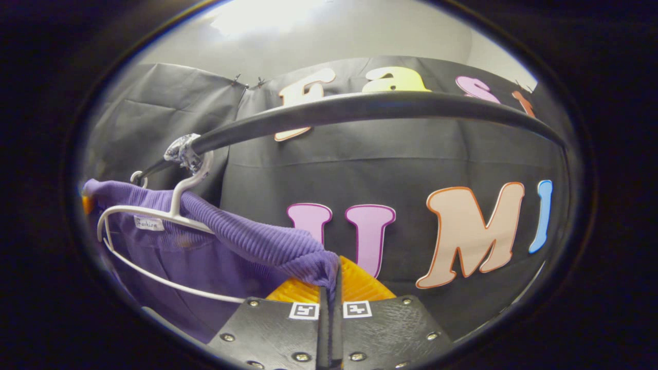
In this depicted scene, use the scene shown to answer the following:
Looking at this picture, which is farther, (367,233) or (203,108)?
(203,108)

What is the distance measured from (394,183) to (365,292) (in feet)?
1.101

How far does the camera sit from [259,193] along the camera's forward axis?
1.724 ft

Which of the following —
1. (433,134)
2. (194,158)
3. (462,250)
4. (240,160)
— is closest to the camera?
(194,158)

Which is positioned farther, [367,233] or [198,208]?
[367,233]

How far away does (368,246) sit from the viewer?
0.376m

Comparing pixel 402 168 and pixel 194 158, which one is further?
pixel 402 168

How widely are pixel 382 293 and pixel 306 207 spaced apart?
39.0 cm

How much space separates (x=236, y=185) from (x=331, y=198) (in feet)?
1.273

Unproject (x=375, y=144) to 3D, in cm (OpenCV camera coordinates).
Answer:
(12.1, -13.6, 41.0)

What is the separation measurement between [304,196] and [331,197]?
83 millimetres

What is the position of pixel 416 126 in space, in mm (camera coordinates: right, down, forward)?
(238, -198, 379)

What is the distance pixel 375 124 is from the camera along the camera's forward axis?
424mm

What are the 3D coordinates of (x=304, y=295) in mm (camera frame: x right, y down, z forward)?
(-15, 72, 78)

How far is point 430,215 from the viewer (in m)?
0.329

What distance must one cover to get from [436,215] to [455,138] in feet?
0.799

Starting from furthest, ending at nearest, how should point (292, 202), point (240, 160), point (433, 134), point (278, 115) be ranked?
point (240, 160) > point (292, 202) > point (433, 134) > point (278, 115)

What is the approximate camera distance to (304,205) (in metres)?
0.457

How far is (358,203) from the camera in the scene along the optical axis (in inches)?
15.84

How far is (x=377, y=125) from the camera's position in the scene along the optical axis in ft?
1.385

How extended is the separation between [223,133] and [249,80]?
1072mm

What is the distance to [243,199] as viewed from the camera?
21.21 inches

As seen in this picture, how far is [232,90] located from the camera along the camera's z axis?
0.625 m
